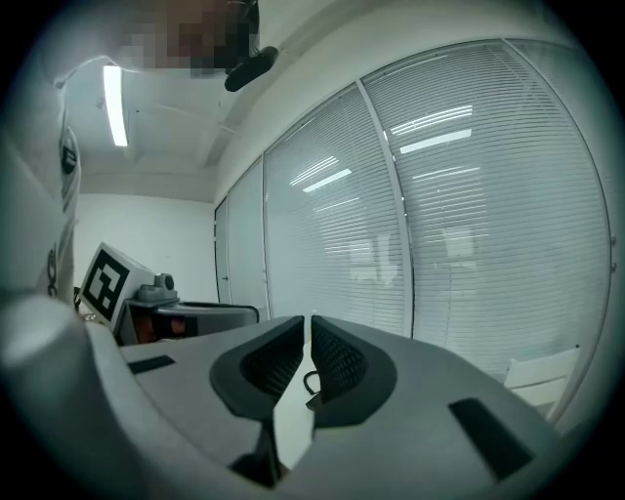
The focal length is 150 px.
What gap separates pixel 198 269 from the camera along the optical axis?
8.186 ft

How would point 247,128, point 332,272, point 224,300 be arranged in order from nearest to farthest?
point 332,272 < point 247,128 < point 224,300

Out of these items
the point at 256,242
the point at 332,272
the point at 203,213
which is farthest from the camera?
the point at 203,213

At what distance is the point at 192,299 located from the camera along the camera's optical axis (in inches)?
90.99

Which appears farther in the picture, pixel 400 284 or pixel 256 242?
pixel 256 242

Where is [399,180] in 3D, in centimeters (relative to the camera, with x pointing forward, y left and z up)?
(57.1, -38.7, 29.9)

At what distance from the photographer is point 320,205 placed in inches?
34.82

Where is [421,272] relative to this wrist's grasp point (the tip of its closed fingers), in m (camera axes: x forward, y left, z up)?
(0.419, -0.453, -0.053)

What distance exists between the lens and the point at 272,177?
49.04 inches

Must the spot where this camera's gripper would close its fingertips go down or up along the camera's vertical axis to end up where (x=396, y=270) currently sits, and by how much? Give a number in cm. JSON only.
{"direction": "down", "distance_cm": 4.9}

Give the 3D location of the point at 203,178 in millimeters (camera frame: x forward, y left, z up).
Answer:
(2767, 2529, 1593)

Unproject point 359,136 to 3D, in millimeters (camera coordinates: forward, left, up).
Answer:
(698, -263, 626)

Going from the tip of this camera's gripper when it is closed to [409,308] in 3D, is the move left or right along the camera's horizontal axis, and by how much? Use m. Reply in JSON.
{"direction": "right", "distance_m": 0.411}

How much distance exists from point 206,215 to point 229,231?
1.381 metres

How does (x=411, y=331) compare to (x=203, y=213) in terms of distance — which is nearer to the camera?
(x=411, y=331)

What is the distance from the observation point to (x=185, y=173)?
2473mm

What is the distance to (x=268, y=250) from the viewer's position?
1.264 meters

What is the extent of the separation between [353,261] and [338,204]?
323mm

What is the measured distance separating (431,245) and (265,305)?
1.341 meters

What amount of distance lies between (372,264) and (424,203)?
0.355 m

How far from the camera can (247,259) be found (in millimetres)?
1556

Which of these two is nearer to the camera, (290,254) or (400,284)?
(400,284)

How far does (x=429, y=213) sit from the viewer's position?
1.644 feet

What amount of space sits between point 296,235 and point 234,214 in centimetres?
133.4

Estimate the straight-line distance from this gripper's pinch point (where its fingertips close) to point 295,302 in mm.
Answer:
1000

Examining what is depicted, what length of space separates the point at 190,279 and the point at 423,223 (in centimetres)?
345.2

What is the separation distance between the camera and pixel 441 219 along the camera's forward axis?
1.537 feet
